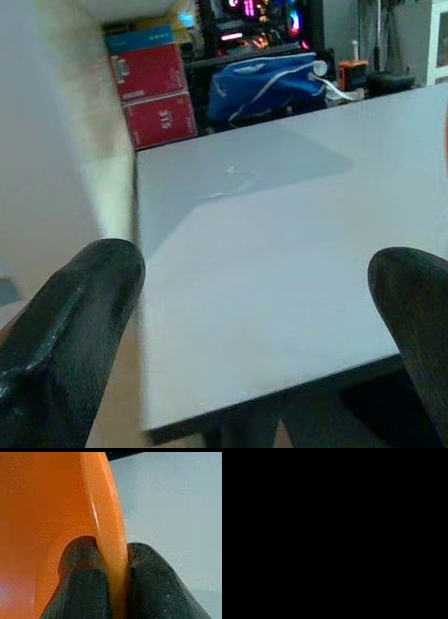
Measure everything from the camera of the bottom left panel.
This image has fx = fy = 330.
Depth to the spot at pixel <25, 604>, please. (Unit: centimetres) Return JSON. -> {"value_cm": 21.5}
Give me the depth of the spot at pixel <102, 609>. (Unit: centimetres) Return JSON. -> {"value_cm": 6.2}
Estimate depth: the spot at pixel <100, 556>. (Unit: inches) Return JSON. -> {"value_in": 3.0}
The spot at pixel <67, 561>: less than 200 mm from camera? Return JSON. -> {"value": true}
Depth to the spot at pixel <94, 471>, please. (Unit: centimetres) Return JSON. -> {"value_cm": 8.3}
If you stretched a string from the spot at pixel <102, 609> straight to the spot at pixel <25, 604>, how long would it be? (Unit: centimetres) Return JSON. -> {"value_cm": 16.6}
